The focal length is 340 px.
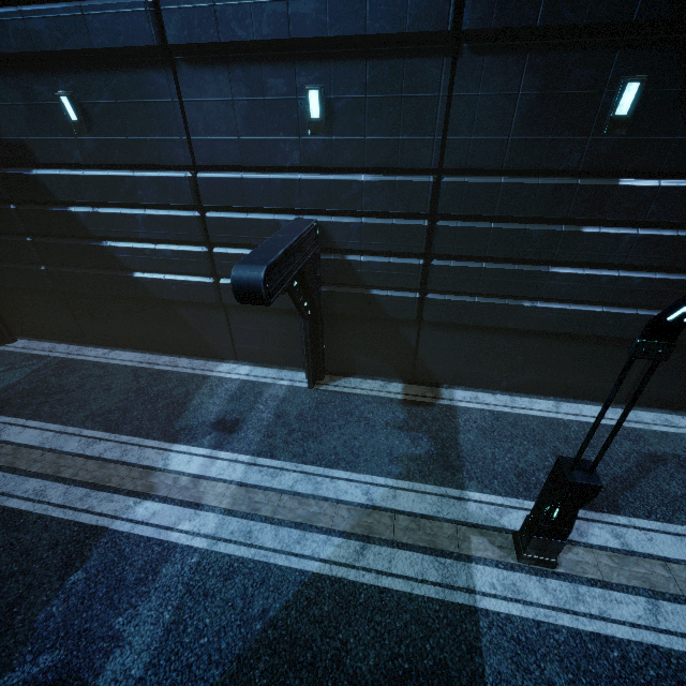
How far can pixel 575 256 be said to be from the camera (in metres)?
7.87

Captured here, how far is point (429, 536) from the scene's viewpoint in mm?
6820

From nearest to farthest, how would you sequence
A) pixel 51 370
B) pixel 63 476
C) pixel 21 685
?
pixel 21 685 < pixel 63 476 < pixel 51 370

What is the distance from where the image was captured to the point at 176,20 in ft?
22.8

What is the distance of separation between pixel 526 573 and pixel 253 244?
948 centimetres

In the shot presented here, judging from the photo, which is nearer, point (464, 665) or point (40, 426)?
point (464, 665)

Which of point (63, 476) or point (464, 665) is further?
point (63, 476)

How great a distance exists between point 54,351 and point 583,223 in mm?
16929

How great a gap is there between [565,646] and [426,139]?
9.53m

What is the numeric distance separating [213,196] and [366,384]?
676 centimetres

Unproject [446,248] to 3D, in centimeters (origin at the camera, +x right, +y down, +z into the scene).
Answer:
(251, -230, 831)

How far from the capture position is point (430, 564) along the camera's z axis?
6418 millimetres

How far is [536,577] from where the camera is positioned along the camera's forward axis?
625cm

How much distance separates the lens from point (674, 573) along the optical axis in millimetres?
6227

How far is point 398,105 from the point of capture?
23.5 feet

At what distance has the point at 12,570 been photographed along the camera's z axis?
637 cm

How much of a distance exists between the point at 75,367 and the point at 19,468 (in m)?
4.32

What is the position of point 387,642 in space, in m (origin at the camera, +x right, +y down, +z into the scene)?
(0.71, 4.76, 5.45)

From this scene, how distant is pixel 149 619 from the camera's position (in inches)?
226

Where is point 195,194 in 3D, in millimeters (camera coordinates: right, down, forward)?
(-3813, -3841, 8875)

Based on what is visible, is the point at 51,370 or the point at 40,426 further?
the point at 51,370

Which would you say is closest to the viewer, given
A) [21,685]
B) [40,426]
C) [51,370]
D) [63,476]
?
[21,685]

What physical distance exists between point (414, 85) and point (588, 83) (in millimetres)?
3226
